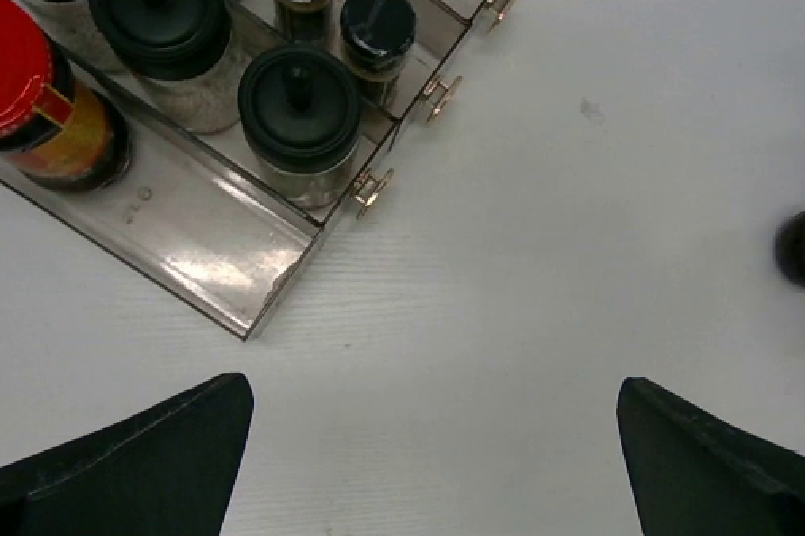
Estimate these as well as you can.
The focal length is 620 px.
Of the two, the tray at (194, 219) and the small black-capped jar at (299, 100), which one is farther back? Tell me briefly.
The tray lies farther out.
10 centimeters wide hole, the small black-capped jar at (299, 100) pass or not
(Y/N)
Y
Measure the straight-line distance from the small black-capped jar at (299, 100) to the red-lidded jar at (24, 111). (Unit: centimeters) Roughly is fine. Tell me briefly.
I get 12 centimeters.
I'd like the distance from the camera to the red-lidded jar at (24, 111). (Unit: centimeters) Roughly is fine. Tell me briefly.
Approximately 26 centimeters.
